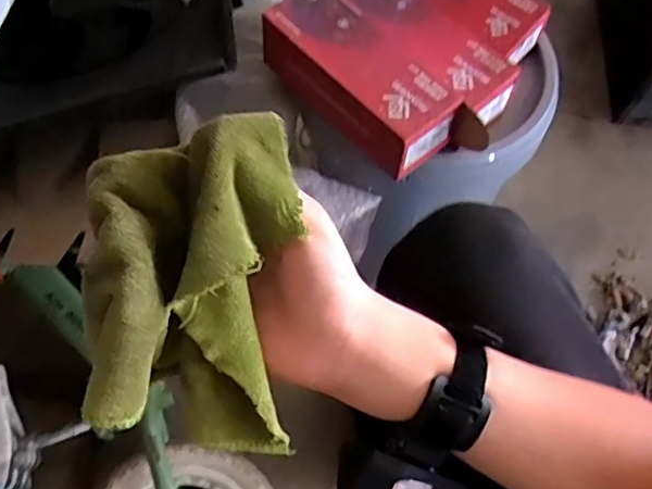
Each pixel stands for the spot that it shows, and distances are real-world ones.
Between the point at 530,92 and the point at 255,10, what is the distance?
0.335 m

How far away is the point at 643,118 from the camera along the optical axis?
1.078 meters

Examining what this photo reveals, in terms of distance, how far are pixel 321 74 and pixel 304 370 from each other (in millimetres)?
403

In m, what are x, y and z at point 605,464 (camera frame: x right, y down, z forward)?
(0.153, 0.121, 0.343)

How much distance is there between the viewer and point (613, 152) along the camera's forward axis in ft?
3.424

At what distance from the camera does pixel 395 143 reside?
61.6 centimetres

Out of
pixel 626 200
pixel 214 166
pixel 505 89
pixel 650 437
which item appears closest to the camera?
pixel 214 166

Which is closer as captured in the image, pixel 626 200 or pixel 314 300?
pixel 314 300

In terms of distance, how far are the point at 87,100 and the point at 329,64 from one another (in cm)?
30.5

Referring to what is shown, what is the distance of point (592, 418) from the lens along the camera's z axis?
1.144ft

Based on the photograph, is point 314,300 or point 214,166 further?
point 314,300

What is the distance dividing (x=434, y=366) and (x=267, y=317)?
0.091 meters

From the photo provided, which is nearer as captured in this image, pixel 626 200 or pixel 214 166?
pixel 214 166

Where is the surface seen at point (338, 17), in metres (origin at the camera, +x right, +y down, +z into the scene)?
(0.013, -0.243, 0.664)

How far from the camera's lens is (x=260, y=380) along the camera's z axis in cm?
30.2

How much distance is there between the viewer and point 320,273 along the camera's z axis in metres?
0.297

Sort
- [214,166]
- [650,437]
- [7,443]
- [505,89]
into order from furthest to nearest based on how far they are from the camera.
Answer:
1. [7,443]
2. [505,89]
3. [650,437]
4. [214,166]

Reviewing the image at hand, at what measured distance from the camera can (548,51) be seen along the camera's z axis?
71.5 centimetres

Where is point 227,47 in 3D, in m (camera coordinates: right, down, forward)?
(-0.109, -0.218, 0.677)

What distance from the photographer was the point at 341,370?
31.3 cm

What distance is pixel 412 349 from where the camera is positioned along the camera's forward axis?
1.055 feet

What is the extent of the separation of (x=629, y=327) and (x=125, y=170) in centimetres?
87.4

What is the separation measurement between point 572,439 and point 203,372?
0.669 feet
